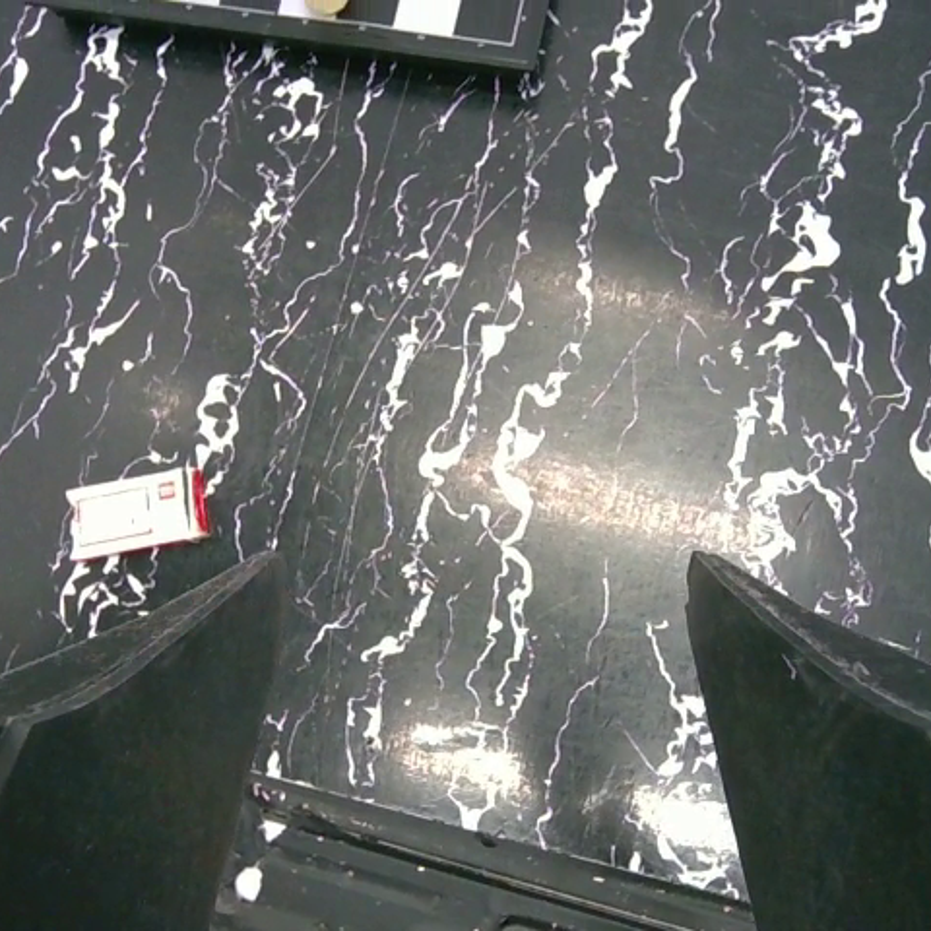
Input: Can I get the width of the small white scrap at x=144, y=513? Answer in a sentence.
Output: I'd put it at 3.9cm.
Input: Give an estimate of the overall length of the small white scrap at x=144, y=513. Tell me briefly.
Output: Best guess, 7.3cm.
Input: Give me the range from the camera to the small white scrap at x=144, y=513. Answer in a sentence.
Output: It's about 40.8cm away.
